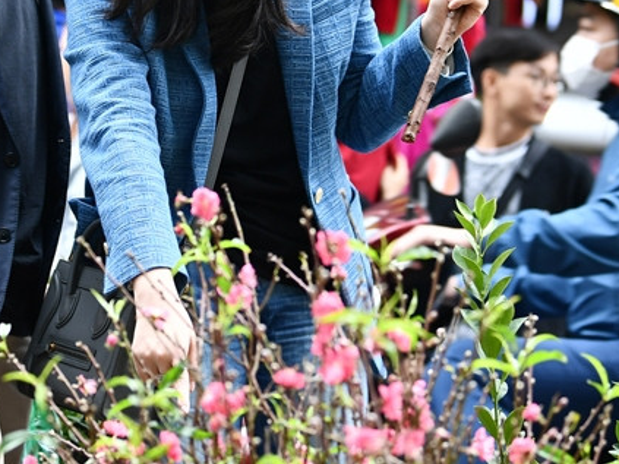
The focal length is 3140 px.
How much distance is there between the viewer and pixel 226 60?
5.44 metres

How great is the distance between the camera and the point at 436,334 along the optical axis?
11.5 feet

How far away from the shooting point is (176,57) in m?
5.43

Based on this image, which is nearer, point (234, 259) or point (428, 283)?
point (234, 259)

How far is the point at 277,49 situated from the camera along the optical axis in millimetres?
5472

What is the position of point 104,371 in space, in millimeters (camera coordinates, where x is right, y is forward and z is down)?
(-332, 5093, 225)

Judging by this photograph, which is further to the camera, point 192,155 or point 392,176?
point 392,176

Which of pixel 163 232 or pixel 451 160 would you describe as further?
pixel 451 160

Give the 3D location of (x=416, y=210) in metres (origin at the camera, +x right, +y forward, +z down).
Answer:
(0.33, 9.76, -0.07)

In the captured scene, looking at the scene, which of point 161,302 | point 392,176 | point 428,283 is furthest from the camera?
point 392,176

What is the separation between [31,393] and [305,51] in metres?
1.37

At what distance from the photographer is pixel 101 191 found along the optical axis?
16.8 ft

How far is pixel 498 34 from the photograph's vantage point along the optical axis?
1067 centimetres

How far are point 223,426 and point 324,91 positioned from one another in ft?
7.59

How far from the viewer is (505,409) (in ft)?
25.9

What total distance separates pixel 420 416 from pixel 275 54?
2.41m

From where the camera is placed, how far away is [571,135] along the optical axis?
46.8ft

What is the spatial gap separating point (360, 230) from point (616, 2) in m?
4.11

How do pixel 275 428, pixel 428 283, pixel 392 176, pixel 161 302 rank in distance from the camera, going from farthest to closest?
1. pixel 392 176
2. pixel 428 283
3. pixel 161 302
4. pixel 275 428

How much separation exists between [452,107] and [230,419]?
7455 millimetres

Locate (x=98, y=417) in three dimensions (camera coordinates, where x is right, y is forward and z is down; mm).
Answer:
(-323, 4813, 285)

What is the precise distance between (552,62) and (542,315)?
1425mm

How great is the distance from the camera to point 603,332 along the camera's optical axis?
29.3 ft
